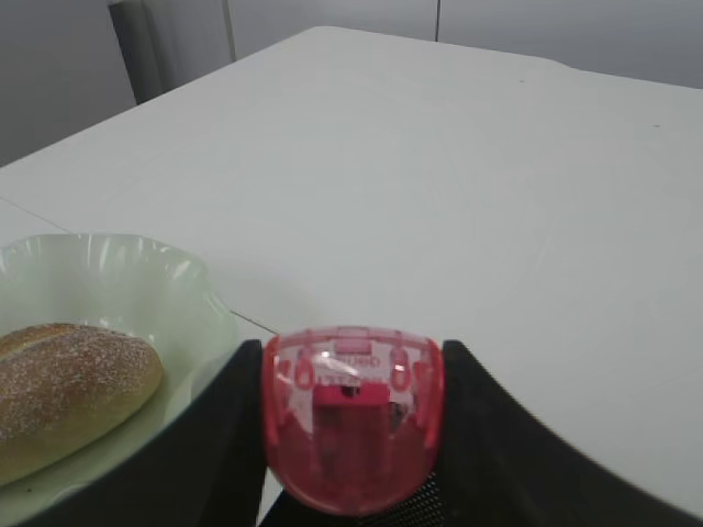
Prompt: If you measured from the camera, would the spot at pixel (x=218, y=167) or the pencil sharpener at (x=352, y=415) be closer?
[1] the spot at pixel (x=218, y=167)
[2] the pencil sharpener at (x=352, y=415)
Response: [2] the pencil sharpener at (x=352, y=415)

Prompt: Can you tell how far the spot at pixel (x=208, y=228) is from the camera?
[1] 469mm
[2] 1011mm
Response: [1] 469mm

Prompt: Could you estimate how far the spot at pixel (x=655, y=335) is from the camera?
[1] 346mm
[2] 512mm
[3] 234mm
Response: [1] 346mm

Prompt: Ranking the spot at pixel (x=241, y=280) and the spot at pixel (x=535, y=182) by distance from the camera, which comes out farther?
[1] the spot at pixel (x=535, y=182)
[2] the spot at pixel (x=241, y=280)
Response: [1] the spot at pixel (x=535, y=182)

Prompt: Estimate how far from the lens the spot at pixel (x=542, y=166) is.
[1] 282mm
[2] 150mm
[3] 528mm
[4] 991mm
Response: [3] 528mm

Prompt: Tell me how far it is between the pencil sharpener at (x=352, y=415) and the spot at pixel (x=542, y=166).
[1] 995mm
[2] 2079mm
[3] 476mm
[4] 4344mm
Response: [3] 476mm

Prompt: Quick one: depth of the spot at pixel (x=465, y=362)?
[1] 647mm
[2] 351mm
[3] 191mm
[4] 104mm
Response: [4] 104mm

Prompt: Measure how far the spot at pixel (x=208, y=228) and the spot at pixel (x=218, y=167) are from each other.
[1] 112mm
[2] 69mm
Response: [1] 112mm

